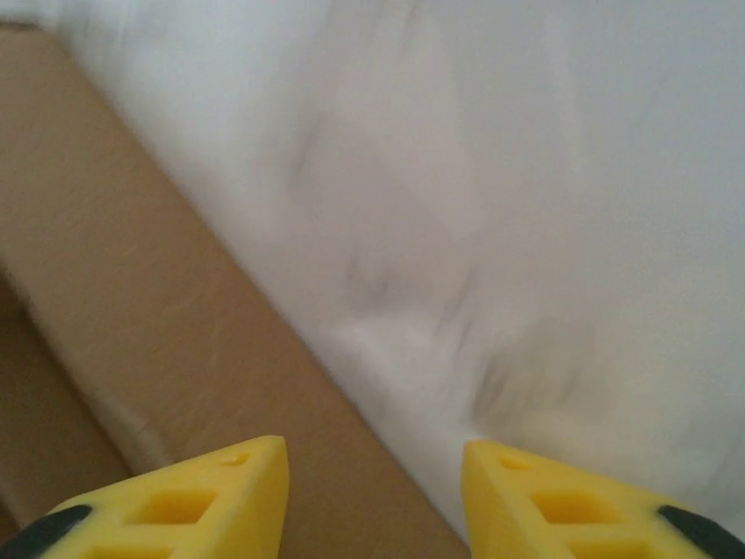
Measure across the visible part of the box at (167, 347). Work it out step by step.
Actual span ~ 4.3 cm
Endpoints: (109, 396), (249, 280)
Span in the image = sqrt((249 - 109)**2 + (396 - 280)**2) = 182 px
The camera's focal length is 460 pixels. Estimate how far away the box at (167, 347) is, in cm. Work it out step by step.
Distance from the camera = focal length * actual span / span in the image = 460 * 4.3 / 182 = 10.9 cm
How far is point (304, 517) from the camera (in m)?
0.102
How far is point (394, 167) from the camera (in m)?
0.089
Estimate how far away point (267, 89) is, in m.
0.100
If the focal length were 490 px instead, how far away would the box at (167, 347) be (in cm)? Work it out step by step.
Distance from the camera = focal length * actual span / span in the image = 490 * 4.3 / 182 = 11.6 cm
